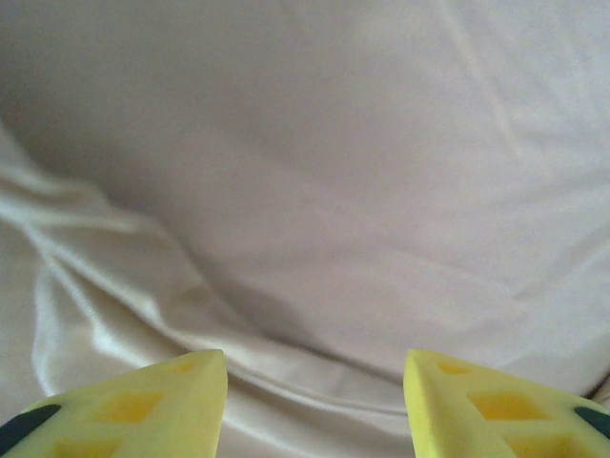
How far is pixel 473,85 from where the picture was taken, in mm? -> Depth: 136 mm.
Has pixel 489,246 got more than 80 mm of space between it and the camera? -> Yes.
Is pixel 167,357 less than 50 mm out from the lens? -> No.
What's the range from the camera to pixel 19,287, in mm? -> 100 mm or so.
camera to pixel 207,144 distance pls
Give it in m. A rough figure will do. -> 0.11 m or so.
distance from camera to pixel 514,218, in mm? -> 170 mm or so.
